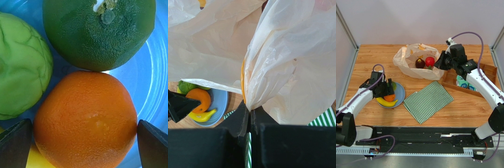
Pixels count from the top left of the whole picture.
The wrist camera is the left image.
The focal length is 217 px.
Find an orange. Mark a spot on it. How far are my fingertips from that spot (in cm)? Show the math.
Where the fingertips would meet: at (84, 125), depth ≈ 14.9 cm
Orange: at (85, 118), depth ≈ 12.3 cm
Ahead = object depth - fingertip depth = 12.3 - 14.9 = -2.6 cm
Right of the fingertips ≈ 0.1 cm
Down from the fingertips ≈ -0.7 cm
Straight-line distance = sqrt(ahead^2 + right^2 + down^2) = sqrt((-2.6)^2 + 0.1^2 + (-0.7)^2) = 2.7 cm
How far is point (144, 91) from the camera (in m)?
0.21
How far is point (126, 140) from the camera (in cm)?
13.5
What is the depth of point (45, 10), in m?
0.13
